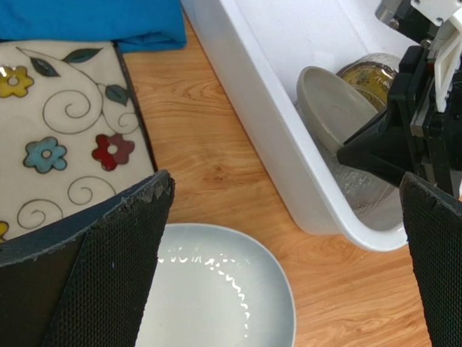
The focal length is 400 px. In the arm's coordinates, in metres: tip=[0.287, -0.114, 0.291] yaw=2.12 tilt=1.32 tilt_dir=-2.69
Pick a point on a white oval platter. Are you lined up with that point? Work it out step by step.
White oval platter: at (212, 292)
Going straight down, the gripper lands at: (185, 257)
Gap right in the image ≈ 0.030 m
Gap up in the image ≈ -0.029 m
Image right, in the arm's axes = (cos(yaw), sin(yaw)) = (cos(2.12), sin(2.12)) = (-0.522, 0.853)
Image up, in the arm's axes = (-sin(yaw), cos(yaw)) = (-0.853, -0.522)
Move = gap right * image right + gap up * image up = 0.030 * (-0.522, 0.853) + (-0.029) * (-0.853, -0.522) = (0.009, 0.041) m
Target = tip + move = (0.287, -0.114) + (0.009, 0.041) = (0.296, -0.073) m
Length of the move = sqrt(0.009^2 + 0.041^2) = 0.042 m
Lined up (within 0.02 m)? 0.042 >= 0.02, so no
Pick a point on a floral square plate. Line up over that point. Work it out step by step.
Floral square plate: at (11, 137)
Going straight down, the gripper lands at: (185, 257)
Gap right in the image ≈ -0.172 m
Gap up in the image ≈ 0.100 m
Image right, in the arm's axes = (cos(yaw), sin(yaw)) = (cos(2.12), sin(2.12)) = (-0.522, 0.853)
Image up, in the arm's axes = (-sin(yaw), cos(yaw)) = (-0.853, -0.522)
Move = gap right * image right + gap up * image up = -0.172 * (-0.522, 0.853) + 0.100 * (-0.853, -0.522) = (0.004, -0.199) m
Target = tip + move = (0.287, -0.114) + (0.004, -0.199) = (0.291, -0.313) m
Length of the move = sqrt(0.004^2 + (-0.199)^2) = 0.199 m
Already lined up (within 0.02 m)? 0.199 >= 0.02, so no
